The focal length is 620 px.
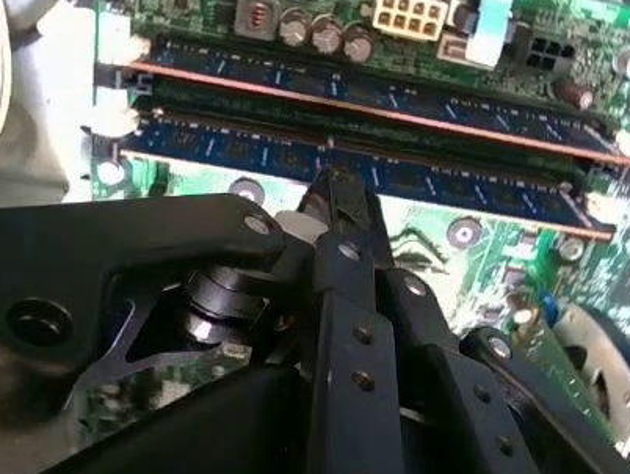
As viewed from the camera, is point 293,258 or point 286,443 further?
point 293,258

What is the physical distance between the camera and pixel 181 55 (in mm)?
159

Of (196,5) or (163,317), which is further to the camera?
(196,5)

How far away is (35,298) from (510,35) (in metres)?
0.15

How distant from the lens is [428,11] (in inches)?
6.53

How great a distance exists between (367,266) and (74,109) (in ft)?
0.41

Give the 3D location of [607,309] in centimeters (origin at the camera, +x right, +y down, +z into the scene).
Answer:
(10.9, 2.7, 22.9)

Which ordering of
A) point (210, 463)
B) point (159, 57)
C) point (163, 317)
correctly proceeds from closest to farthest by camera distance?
point (210, 463) < point (163, 317) < point (159, 57)

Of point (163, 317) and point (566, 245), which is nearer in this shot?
point (163, 317)

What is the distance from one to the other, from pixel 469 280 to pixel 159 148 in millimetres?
119

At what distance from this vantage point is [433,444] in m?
0.09

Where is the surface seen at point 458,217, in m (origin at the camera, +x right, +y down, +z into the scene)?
(0.048, -0.007, 0.208)

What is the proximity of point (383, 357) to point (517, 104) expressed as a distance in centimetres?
12.1

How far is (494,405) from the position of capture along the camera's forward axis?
8.8 centimetres

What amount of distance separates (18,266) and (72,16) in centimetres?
12.6

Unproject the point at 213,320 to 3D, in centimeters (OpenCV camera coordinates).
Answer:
(-1.7, 1.4, 10.6)

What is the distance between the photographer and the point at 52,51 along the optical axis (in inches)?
7.36

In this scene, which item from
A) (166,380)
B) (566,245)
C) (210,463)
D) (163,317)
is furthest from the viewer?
(166,380)

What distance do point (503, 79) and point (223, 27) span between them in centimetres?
8.4

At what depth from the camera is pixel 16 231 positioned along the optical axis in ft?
0.26

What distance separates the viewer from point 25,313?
70 mm

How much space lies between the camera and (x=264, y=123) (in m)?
0.18

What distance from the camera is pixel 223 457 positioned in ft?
0.23
